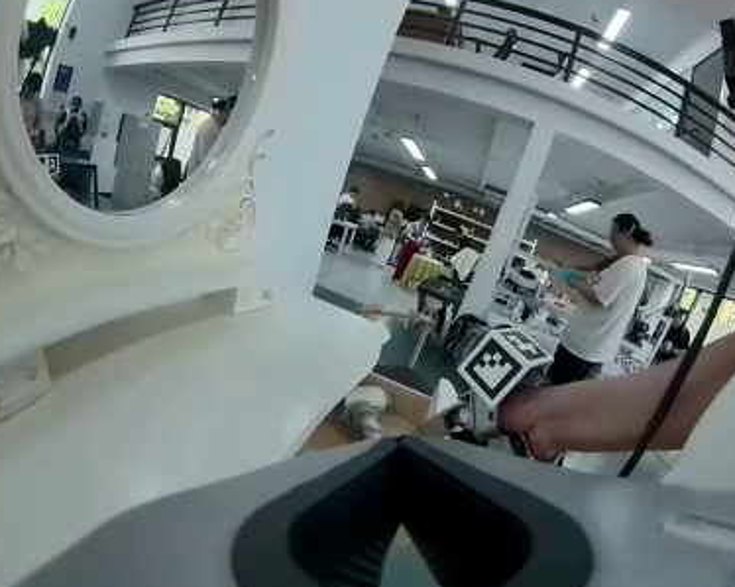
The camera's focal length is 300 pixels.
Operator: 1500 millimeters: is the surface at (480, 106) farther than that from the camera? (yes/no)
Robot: Yes
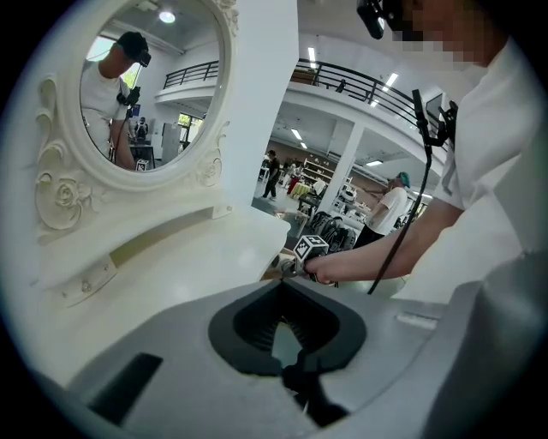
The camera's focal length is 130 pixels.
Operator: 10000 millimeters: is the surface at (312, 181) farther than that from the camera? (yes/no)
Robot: No
